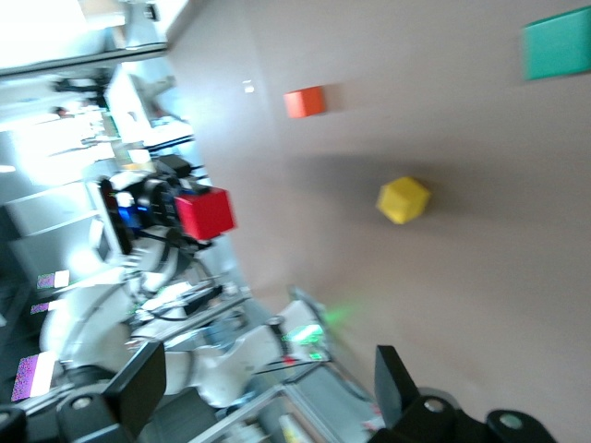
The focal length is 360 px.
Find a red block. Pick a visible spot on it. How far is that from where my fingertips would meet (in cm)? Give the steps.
Where the fingertips would meet: at (274, 353), depth: about 16.4 cm
Red block: at (206, 216), depth: about 42.1 cm
Forward = object depth - fingertip depth = 42.1 - 16.4 = 25.7 cm
Right of the fingertips: about -9.7 cm
Down from the fingertips: about -6.7 cm
Straight-line distance = sqrt(forward^2 + right^2 + down^2) = sqrt(25.7^2 + (-9.7)^2 + (-6.7)^2) = 28.3 cm
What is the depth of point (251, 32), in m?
0.839
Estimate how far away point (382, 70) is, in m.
0.549
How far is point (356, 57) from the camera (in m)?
0.584
